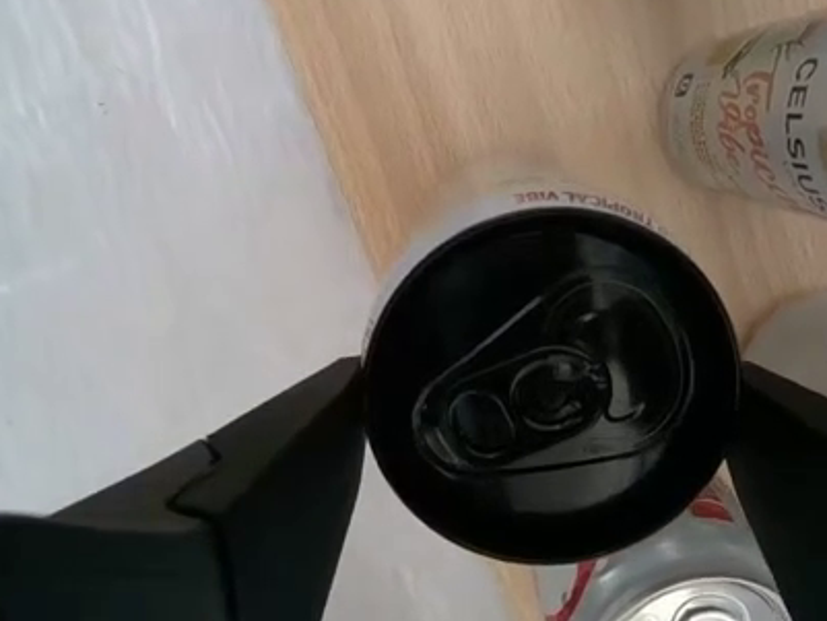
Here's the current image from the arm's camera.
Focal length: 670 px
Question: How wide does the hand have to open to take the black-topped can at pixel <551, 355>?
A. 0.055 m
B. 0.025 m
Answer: A

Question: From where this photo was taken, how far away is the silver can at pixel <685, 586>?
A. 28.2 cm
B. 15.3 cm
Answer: B

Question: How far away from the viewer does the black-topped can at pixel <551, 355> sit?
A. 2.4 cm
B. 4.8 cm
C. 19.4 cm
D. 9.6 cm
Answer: D

